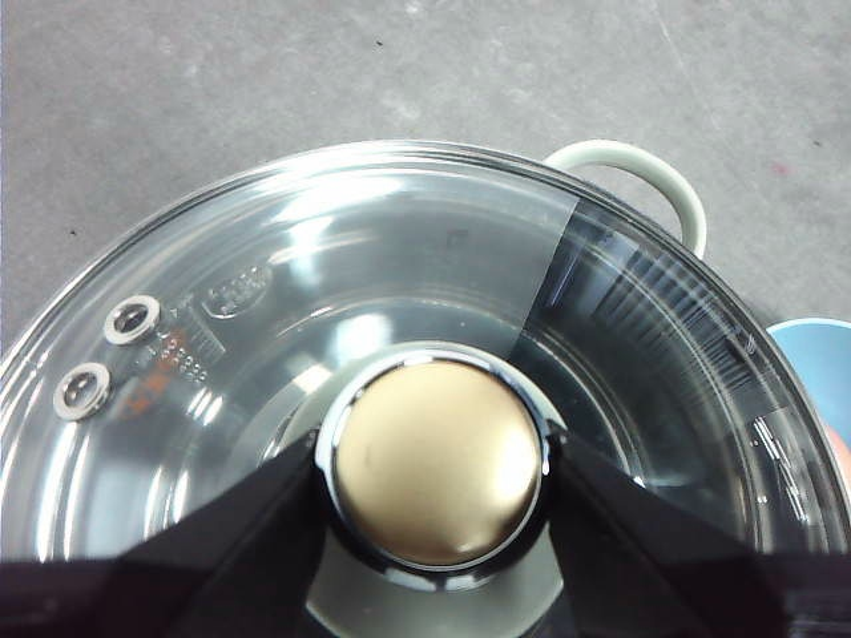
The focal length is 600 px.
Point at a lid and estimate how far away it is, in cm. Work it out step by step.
Location: (166, 375)
Opposite edges: (8, 354), (777, 354)
Apparent span = 777 - 8 = 769 px
True span: about 23.0 cm
Distance = focal length * true span / apparent span = 600 * 23.0 / 769 = 17.9 cm
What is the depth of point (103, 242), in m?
0.344
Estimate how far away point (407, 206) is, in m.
0.211
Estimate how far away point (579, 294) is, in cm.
21.8
